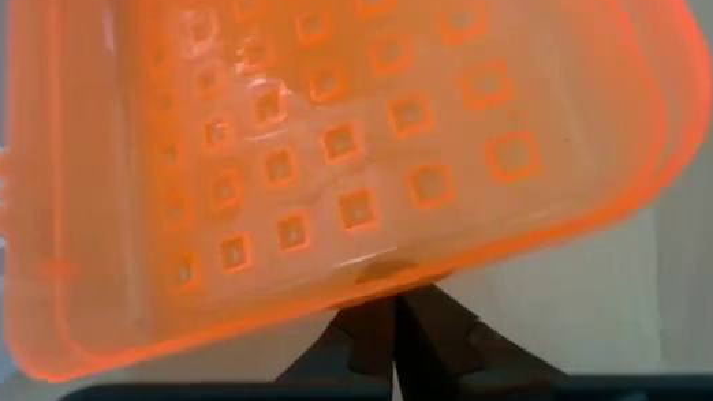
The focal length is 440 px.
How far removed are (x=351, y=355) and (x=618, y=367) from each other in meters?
0.084

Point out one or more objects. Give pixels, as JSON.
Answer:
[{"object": "orange lid", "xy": [328, 147]}]

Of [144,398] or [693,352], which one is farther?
[693,352]

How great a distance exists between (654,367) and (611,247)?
0.105ft

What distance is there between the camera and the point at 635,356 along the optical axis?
0.111 m

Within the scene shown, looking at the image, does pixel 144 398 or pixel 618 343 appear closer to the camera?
pixel 144 398

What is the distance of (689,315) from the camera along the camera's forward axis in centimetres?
11.5

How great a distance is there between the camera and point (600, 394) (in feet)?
0.113

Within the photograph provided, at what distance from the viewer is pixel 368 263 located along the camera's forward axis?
107 mm

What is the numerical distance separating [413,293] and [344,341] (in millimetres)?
23

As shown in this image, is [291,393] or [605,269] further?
[605,269]

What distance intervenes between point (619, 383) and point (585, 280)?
8.9 cm

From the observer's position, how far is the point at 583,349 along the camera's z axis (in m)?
0.110

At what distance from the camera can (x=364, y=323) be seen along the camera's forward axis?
73 mm

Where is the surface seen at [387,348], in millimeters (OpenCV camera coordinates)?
(5, 22, 66)

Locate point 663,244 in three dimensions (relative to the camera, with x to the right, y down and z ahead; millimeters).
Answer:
(82, 12, 118)

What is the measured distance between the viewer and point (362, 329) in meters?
0.071

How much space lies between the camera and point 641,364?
0.111 meters
